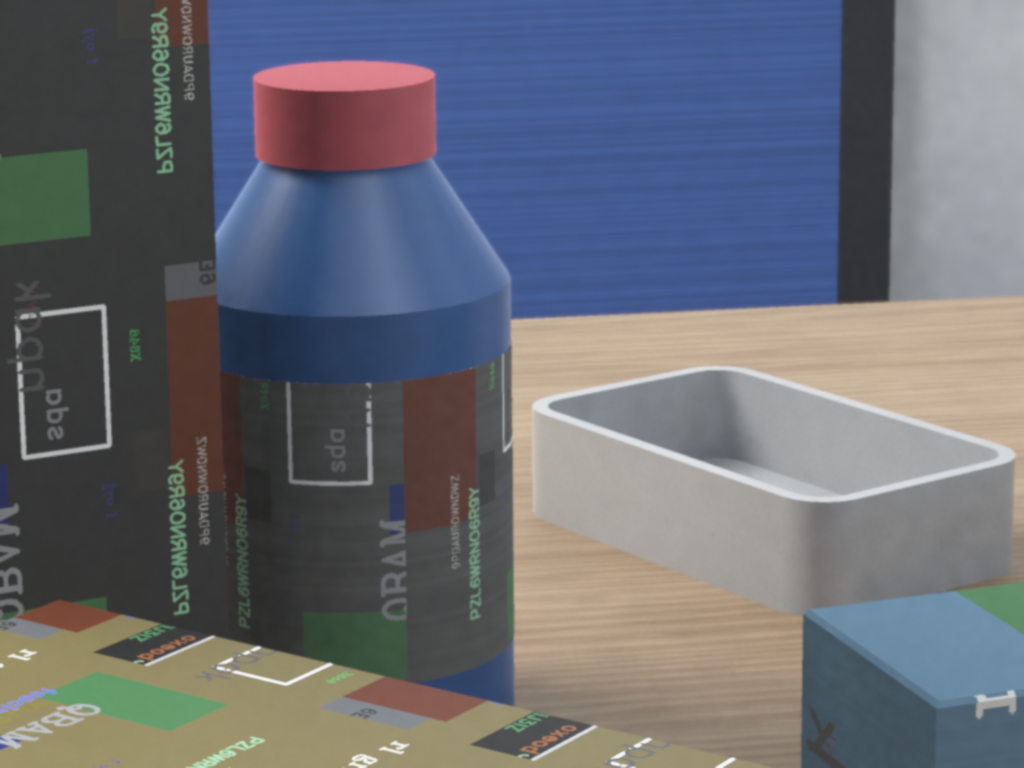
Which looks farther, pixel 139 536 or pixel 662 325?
pixel 662 325

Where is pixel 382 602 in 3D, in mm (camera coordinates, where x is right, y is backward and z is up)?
(-21, -538, -36)

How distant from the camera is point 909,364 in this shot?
31.72 inches

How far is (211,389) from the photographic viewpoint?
1.607 ft

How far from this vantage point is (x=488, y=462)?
0.545 meters

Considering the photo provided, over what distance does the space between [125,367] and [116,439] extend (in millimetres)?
11

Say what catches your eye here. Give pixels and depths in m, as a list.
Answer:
- bottle (365,391): 0.529 m

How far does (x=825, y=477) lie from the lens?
691 mm

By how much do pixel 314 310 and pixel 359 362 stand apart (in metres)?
0.011

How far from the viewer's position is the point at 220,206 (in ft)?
7.413

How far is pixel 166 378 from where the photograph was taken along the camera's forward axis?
0.486 m

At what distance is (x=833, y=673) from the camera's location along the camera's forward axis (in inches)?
19.57

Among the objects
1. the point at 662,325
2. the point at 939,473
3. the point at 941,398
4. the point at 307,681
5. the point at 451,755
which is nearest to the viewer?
the point at 451,755

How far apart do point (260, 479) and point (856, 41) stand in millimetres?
2446

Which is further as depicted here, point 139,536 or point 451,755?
point 139,536

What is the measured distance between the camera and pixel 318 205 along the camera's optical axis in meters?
0.532

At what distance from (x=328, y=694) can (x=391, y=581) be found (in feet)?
0.441

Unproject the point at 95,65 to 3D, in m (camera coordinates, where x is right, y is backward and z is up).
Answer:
(-0.060, -0.470, 0.046)
